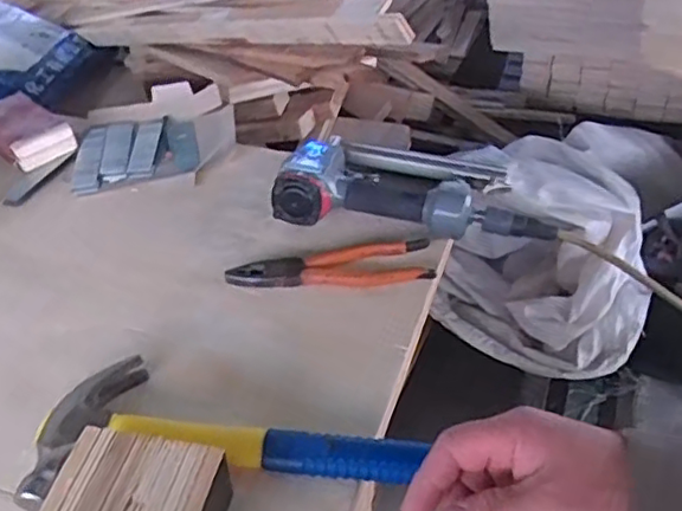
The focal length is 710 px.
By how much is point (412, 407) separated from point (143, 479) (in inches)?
31.53

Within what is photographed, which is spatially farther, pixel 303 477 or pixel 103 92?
pixel 103 92

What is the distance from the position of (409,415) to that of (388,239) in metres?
0.566

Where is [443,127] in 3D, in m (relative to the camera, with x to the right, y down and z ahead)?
(0.222, -0.278, 1.546)

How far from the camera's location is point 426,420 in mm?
1219

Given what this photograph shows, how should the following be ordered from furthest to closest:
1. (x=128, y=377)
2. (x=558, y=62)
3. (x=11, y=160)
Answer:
(x=558, y=62) > (x=11, y=160) > (x=128, y=377)

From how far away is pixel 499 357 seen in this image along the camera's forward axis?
1178 mm

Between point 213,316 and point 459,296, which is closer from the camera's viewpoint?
point 213,316

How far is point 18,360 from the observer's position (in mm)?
629

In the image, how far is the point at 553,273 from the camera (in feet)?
3.719

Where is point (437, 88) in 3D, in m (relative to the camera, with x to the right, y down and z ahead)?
(0.209, -0.363, 1.549)

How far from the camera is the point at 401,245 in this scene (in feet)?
2.316

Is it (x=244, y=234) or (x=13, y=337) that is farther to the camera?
(x=244, y=234)

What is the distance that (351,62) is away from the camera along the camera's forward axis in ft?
3.388

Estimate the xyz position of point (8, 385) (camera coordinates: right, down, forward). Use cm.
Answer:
(-28.4, 11.1, 61.1)

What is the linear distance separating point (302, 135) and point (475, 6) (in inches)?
45.27

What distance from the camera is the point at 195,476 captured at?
1.545 ft

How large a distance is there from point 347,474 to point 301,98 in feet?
2.907

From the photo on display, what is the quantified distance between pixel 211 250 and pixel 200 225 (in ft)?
0.150

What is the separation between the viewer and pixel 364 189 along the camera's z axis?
0.727 meters

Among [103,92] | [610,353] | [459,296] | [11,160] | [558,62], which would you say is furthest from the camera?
[558,62]

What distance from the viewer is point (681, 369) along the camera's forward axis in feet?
3.769

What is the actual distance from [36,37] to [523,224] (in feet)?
4.034
